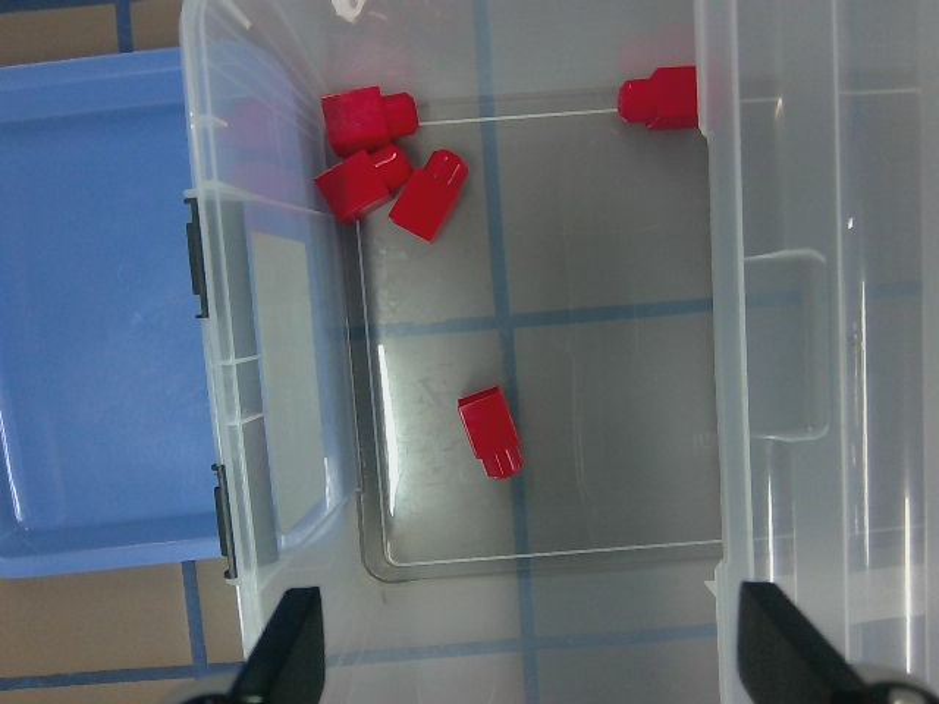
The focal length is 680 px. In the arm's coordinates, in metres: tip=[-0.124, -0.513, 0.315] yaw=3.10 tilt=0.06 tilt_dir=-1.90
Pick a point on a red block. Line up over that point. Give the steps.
Red block: pixel (487, 421)
Going straight down, the gripper lands at: (488, 421)
Error right in the image ≈ -0.001 m
Error up in the image ≈ 0.000 m
Image right, in the arm's axes = (cos(yaw), sin(yaw)) = (cos(3.10), sin(3.10)) = (-0.999, 0.042)
Image up, in the arm's axes = (-sin(yaw), cos(yaw)) = (-0.042, -0.999)
Move = error right * image right + error up * image up = -0.001 * (-0.999, 0.042) + 0.000 * (-0.042, -0.999) = (0.001, 0.000) m
Target = tip + move = (-0.124, -0.513) + (0.001, 0.000) = (-0.123, -0.513) m
Length of the move = sqrt(0.001^2 + 0.000^2) = 0.001 m
Already lined up (within 0.02 m)? 0.001 < 0.02, so yes
